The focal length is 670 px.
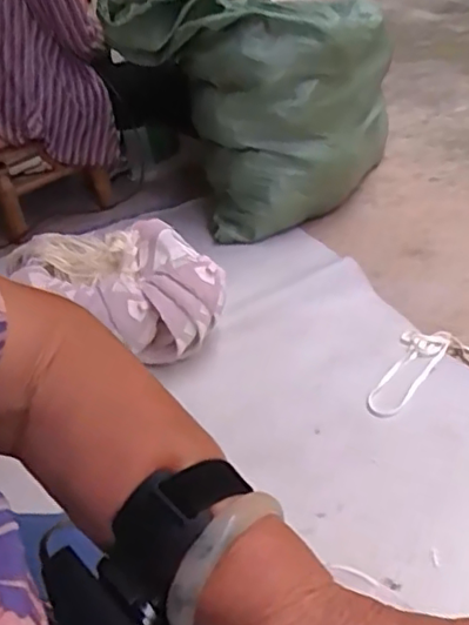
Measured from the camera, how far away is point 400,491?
0.960m

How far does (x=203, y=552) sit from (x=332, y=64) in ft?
4.106

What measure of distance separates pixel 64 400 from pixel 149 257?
0.957 meters

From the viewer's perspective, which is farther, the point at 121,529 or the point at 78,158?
the point at 78,158

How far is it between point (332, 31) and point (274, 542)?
1.234 meters

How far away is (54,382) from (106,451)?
44mm

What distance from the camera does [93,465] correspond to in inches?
12.00

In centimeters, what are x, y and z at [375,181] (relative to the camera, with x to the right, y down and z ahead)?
(35.5, -33.0, 165.8)

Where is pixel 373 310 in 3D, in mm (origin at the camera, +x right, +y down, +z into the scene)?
(265, -4, 1267)

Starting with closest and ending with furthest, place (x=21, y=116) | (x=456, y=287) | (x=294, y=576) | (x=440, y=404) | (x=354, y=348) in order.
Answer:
(x=294, y=576)
(x=440, y=404)
(x=354, y=348)
(x=456, y=287)
(x=21, y=116)

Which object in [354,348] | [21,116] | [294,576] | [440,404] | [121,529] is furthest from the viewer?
[21,116]

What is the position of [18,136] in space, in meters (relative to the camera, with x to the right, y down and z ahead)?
(-0.489, -0.399, 1.521)

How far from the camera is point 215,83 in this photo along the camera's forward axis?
1375 millimetres

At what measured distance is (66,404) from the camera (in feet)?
1.033

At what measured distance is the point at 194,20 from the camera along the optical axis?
4.396ft

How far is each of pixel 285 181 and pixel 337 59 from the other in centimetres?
27.1

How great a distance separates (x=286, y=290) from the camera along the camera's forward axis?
135.0 cm

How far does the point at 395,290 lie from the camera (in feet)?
4.438

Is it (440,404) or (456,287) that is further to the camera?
(456,287)

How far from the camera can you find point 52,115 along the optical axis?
61.32 inches

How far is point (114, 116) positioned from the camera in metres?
1.610

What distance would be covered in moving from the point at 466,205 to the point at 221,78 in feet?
2.140
